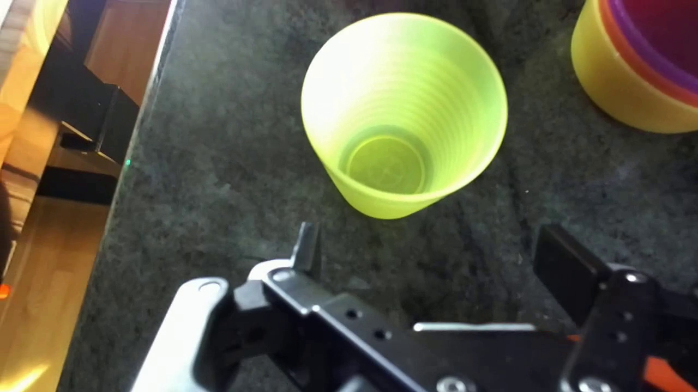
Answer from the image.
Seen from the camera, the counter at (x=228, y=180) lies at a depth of 22.8 centimeters.
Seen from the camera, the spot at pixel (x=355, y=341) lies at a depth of 8.4 centimeters.
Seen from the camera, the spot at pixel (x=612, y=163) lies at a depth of 23.3 centimeters.
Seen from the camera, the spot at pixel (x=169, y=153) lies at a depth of 23.1 centimeters.
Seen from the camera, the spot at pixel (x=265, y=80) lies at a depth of 24.4 centimeters.
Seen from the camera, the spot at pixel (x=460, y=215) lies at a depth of 22.4 centimeters.
